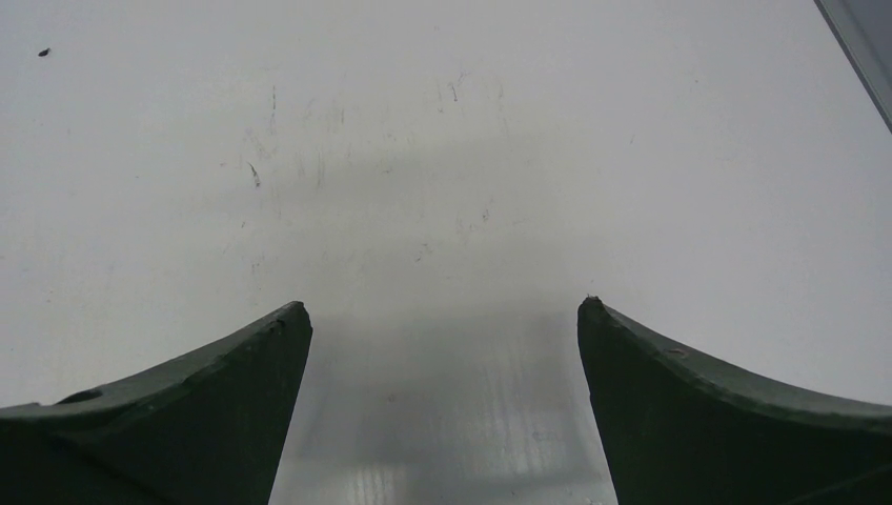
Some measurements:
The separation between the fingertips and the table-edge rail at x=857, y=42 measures 0.235 m.
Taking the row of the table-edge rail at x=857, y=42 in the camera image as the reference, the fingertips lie below it.
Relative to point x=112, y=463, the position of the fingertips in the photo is higher.
